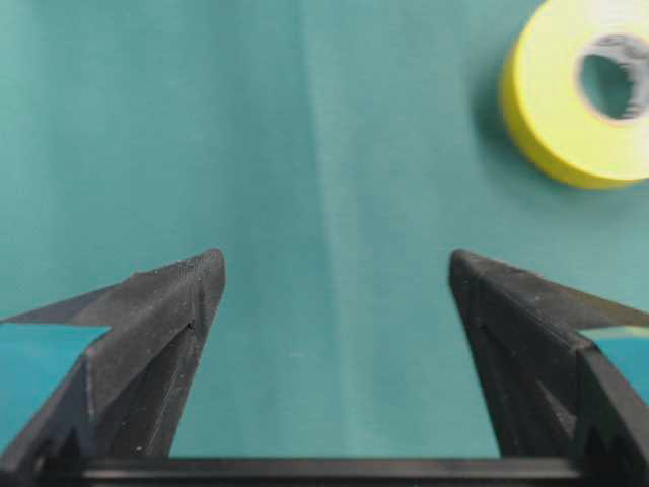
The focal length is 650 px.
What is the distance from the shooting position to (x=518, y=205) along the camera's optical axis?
0.805ft

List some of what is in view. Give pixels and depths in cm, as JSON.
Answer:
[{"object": "yellow roll", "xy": [537, 92], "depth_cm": 23.4}]

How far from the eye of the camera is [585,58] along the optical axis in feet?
0.84

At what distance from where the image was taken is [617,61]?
257 mm

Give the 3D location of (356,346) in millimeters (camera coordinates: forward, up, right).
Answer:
(233, -39, 15)

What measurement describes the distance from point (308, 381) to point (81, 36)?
0.508 feet

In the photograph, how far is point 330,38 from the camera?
250mm

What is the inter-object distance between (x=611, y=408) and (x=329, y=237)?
15.7cm

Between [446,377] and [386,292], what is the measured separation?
37mm

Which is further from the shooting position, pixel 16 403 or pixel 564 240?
pixel 564 240

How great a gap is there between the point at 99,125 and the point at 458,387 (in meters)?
0.16

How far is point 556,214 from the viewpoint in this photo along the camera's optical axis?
24.6 cm

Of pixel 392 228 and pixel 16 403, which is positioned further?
pixel 392 228

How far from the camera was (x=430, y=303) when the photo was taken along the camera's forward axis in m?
0.24

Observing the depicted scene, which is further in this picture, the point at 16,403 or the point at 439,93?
the point at 439,93

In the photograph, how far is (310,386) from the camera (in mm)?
230

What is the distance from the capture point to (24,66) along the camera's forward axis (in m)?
0.24

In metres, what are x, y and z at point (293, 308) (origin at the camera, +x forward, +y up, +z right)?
(0.234, -0.025, -0.007)
